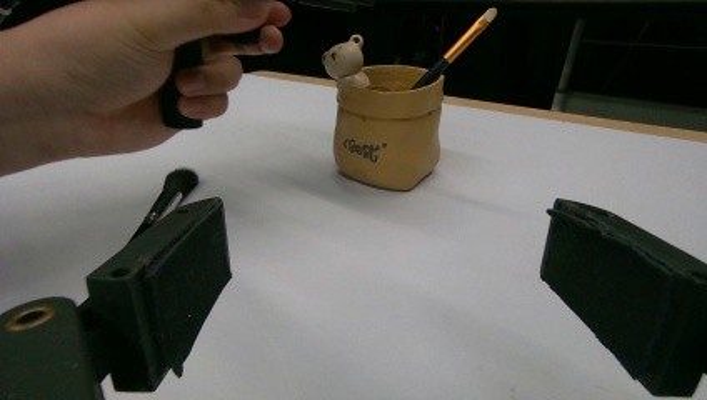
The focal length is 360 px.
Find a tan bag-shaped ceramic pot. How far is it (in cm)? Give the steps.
Pixel: (386, 134)
Endpoints: (335, 123), (438, 129)
Size in the image = √((438 − 335)² + (129 − 123)²) = 103 px
Real size ≈ 7.8 cm
Distance = focal length × real size ÷ size in the image = 360 × 7.8 ÷ 103 = 27.3 cm
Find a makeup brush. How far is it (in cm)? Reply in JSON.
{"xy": [482, 22], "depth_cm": 24.7}
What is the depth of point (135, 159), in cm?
35.8
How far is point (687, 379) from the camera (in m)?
0.066
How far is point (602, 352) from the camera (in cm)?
15.6
